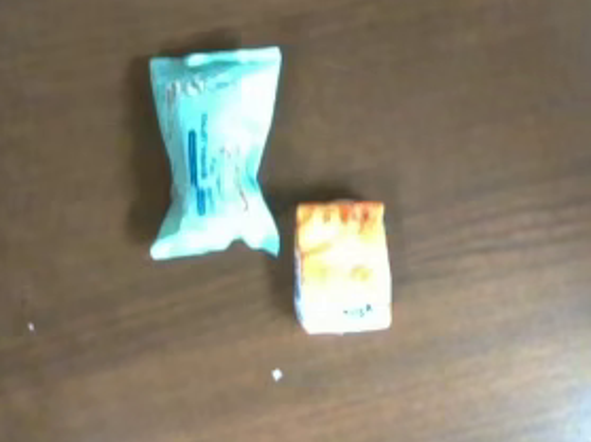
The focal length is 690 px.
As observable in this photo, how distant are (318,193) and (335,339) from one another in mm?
91

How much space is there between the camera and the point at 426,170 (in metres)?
0.436

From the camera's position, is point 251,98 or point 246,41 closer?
point 251,98

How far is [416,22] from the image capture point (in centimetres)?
43.8

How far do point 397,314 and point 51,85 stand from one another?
10.19 inches

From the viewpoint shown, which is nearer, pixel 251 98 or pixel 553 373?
pixel 251 98

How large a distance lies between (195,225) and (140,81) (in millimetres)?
107

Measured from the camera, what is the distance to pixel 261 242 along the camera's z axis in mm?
404

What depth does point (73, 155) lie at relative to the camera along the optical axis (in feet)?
1.404

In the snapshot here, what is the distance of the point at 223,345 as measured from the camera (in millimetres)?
430

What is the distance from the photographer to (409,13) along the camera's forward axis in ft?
1.436

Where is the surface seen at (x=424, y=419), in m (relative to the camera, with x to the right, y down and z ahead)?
(0.081, 0.123, 0.434)

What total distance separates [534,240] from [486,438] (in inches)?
5.06

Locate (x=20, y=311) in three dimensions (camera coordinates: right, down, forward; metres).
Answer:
(-0.167, 0.055, 0.425)

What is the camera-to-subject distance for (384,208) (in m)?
0.435

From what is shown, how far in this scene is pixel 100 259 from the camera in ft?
1.402

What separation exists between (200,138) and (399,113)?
0.131 meters

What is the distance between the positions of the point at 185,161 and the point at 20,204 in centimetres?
11.5

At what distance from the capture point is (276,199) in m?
0.432

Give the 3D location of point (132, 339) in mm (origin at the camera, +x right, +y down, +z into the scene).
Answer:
(-99, 72, 427)

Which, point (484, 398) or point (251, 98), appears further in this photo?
point (484, 398)
